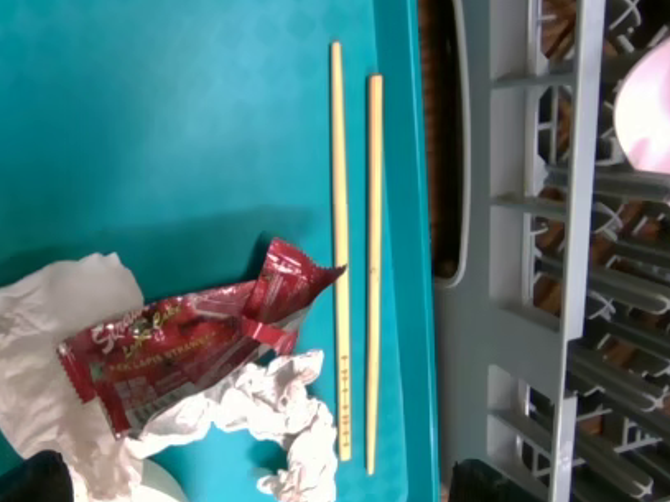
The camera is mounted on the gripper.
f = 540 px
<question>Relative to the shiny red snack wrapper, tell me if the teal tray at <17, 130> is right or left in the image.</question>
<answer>Left.</answer>
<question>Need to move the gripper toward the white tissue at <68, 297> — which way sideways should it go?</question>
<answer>Left.</answer>
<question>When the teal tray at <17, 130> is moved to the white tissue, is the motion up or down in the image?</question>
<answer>Down.</answer>
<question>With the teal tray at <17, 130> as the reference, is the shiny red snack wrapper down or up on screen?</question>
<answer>Down.</answer>
